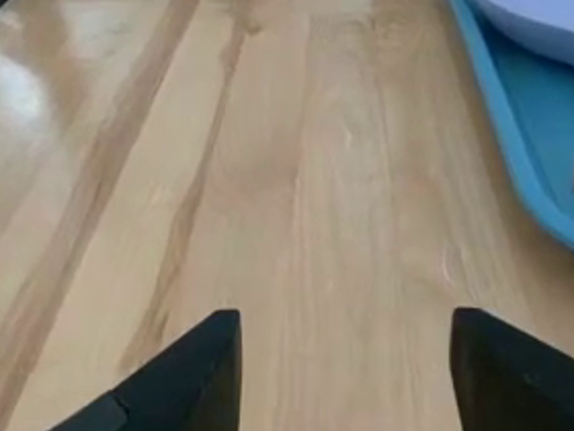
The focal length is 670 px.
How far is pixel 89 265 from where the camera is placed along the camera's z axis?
0.28 m

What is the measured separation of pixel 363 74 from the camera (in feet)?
1.32

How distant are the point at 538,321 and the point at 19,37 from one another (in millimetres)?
423

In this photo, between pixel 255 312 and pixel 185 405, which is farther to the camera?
pixel 255 312

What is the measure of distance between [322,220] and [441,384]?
0.10 m

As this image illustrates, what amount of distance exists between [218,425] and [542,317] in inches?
7.25

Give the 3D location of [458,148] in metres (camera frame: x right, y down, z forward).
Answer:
(0.084, -0.033, 0.331)

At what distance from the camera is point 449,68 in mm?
400

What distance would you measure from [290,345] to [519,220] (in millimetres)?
116

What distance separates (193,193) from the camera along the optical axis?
12.52 inches

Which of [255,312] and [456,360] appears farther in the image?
[255,312]

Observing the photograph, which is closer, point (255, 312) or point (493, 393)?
point (493, 393)

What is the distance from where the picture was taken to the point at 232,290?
264 millimetres

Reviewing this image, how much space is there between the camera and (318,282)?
0.26 meters

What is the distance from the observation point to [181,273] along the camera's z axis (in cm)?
27.4

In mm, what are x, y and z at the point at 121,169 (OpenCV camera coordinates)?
(-84, -23, 342)

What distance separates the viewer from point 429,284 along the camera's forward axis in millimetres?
259

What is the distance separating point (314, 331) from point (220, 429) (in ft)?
0.52

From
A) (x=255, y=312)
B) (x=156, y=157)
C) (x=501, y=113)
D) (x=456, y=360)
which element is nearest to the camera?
(x=456, y=360)

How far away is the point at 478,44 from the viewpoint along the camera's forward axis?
0.37 m

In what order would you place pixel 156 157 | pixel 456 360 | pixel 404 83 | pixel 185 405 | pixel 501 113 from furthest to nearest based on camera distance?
pixel 404 83 → pixel 156 157 → pixel 501 113 → pixel 456 360 → pixel 185 405

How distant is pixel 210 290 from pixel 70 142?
152mm

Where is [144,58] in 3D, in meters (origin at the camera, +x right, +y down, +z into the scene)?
(-0.095, -0.105, 0.447)
